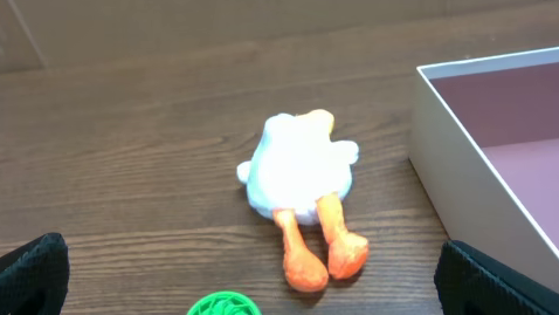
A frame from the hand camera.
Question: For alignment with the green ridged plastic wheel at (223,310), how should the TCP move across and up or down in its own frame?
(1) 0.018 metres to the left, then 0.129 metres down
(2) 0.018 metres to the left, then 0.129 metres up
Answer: 1

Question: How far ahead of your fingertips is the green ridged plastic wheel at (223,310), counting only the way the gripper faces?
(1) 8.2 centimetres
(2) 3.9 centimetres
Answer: 1

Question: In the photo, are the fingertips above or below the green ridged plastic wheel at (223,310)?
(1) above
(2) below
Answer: 1

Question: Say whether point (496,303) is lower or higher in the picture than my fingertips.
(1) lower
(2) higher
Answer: 1

